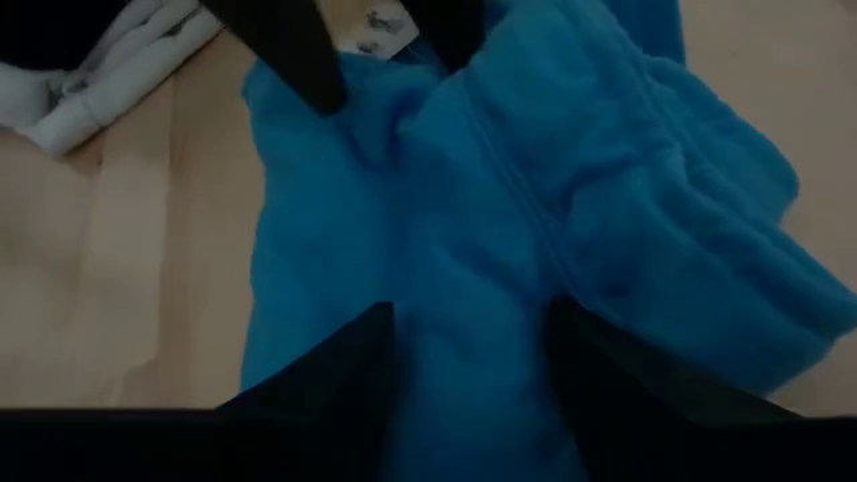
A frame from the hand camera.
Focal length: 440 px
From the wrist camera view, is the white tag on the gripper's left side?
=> yep
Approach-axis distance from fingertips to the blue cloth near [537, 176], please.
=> 1 cm
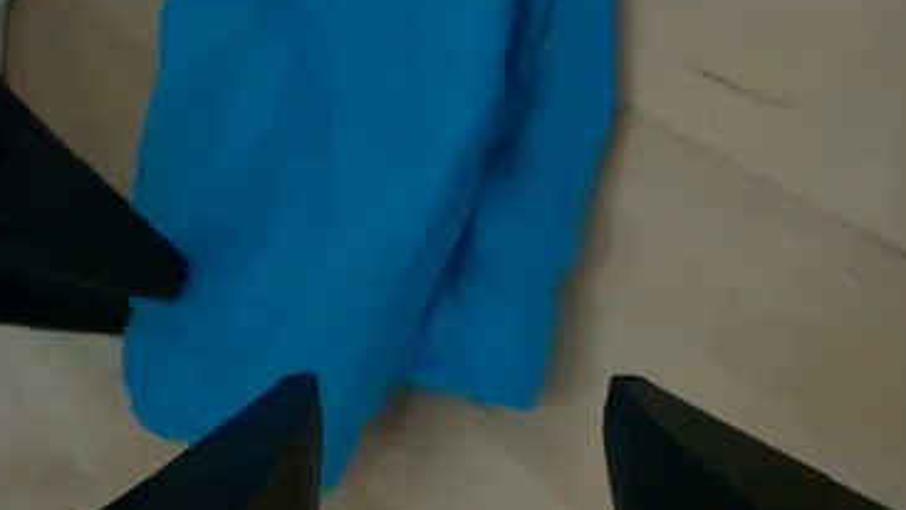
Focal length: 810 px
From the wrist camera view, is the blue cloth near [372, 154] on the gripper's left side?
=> yep
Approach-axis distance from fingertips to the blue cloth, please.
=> 12 cm
